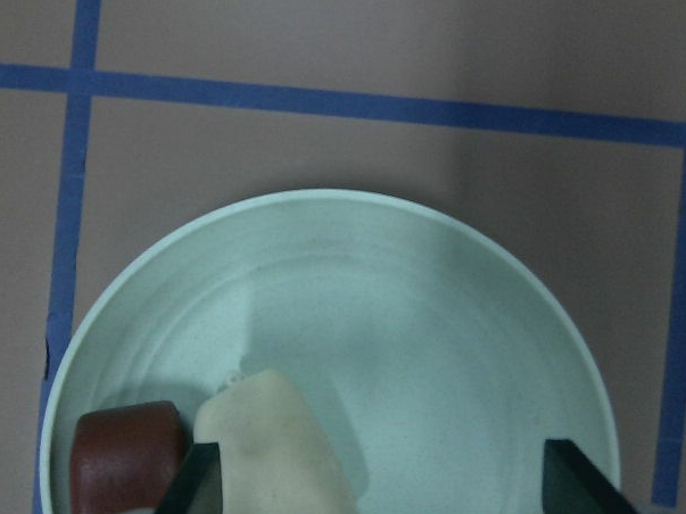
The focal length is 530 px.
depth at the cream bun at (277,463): 0.20 m
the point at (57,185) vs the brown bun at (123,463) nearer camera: the brown bun at (123,463)
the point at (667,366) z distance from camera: 0.20 m
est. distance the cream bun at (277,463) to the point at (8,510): 0.11 m
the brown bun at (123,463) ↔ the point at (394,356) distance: 0.10 m
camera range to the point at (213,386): 0.20 m
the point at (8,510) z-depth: 0.21 m
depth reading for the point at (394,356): 0.20 m
